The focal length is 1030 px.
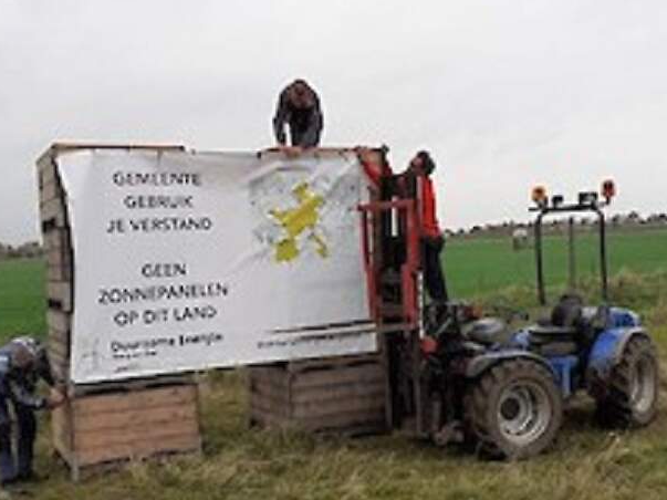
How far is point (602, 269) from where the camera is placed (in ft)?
32.3

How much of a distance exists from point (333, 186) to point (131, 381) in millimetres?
2757

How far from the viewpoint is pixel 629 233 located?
7204cm

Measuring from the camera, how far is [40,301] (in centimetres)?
2944

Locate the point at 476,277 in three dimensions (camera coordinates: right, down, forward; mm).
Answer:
(4721, 903, 34059)

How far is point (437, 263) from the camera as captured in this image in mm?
9478

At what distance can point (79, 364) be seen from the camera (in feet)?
29.3

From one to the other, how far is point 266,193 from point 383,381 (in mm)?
2211

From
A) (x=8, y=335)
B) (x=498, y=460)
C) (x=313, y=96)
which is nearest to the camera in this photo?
(x=498, y=460)

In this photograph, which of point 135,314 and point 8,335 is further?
point 8,335

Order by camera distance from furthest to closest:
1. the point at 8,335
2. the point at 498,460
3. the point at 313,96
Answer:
the point at 8,335
the point at 313,96
the point at 498,460

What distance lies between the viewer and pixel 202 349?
951 cm

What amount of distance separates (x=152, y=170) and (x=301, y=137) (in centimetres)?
189

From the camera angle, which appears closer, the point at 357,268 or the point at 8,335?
the point at 357,268

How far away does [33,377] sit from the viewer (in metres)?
9.10

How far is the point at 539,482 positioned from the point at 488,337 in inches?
68.3

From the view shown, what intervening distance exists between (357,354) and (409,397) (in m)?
0.74

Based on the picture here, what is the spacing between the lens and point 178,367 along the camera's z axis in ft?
30.8

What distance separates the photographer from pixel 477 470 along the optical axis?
847 centimetres

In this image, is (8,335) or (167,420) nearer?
(167,420)

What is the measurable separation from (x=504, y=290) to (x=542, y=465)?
1567 centimetres

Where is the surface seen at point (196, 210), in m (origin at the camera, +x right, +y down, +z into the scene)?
(-1.28, -0.36, 9.55)

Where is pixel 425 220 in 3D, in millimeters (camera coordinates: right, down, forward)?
(834, -264, 9372)
